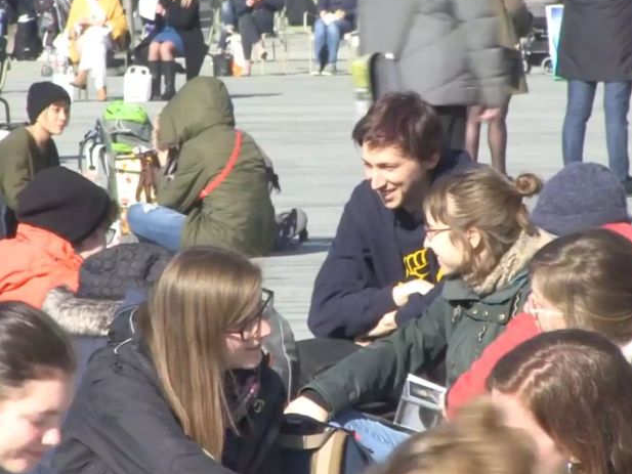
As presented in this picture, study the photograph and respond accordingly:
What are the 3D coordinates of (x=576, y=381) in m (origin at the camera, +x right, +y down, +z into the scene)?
(0.45, 0.25, 6.45)

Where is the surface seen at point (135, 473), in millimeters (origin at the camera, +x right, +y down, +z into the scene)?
(-402, 528, 8231)

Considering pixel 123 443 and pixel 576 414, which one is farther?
pixel 123 443

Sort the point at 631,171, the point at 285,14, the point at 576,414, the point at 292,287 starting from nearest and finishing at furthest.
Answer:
the point at 576,414
the point at 292,287
the point at 631,171
the point at 285,14

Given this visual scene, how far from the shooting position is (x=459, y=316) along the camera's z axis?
10401 mm

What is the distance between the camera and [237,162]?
1884cm

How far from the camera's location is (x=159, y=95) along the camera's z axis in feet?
143

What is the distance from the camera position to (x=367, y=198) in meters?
11.9

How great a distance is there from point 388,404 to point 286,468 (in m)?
1.89

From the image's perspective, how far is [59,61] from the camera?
148 ft

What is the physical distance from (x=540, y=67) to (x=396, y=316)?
3977 centimetres

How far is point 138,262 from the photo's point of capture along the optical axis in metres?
11.3

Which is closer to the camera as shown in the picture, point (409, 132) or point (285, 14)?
point (409, 132)

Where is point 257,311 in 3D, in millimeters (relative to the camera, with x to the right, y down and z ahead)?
(-132, 169, 8319)

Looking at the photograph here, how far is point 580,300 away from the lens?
26.0 ft

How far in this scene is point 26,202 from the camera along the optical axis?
12.9 metres

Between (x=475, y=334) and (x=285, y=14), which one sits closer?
(x=475, y=334)

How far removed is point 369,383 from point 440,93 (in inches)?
147

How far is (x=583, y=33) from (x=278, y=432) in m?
14.2

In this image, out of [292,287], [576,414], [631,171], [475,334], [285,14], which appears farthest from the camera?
[285,14]

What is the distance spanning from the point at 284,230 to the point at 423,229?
846 centimetres

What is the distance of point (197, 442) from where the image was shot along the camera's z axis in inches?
326

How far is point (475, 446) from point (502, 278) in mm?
6216
